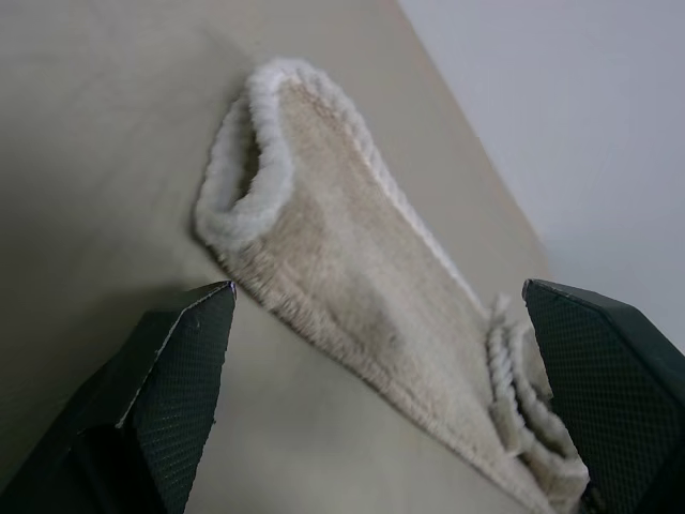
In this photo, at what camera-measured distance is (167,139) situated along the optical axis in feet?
0.38

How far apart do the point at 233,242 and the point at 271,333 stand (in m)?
0.03

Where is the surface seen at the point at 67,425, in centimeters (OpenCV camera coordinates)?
(-3.7, 2.3, 5.7)

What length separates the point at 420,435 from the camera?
0.18 m

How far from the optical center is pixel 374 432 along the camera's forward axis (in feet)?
0.50

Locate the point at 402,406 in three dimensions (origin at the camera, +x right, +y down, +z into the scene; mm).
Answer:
(24, 60, 170)

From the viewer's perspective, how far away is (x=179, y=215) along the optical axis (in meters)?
0.11

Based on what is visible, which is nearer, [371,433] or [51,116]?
[51,116]

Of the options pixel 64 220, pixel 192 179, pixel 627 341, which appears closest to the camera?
pixel 627 341

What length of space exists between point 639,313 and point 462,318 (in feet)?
0.63

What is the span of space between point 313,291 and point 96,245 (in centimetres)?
6.4

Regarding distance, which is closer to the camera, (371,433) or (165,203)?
(165,203)

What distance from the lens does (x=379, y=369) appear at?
0.16 m

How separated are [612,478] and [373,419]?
0.10 meters

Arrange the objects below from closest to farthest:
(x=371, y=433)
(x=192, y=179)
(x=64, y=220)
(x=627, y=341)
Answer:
(x=627, y=341) < (x=64, y=220) < (x=192, y=179) < (x=371, y=433)

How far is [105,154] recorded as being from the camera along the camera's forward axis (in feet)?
0.34

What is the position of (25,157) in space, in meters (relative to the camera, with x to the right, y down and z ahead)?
(-0.068, -0.022, 0.089)

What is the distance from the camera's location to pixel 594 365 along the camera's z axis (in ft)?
0.24

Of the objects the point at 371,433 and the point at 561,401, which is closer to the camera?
the point at 561,401

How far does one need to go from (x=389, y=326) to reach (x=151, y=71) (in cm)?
12.2

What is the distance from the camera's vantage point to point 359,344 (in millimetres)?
153

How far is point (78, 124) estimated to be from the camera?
0.10 meters

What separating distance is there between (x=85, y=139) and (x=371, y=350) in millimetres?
113
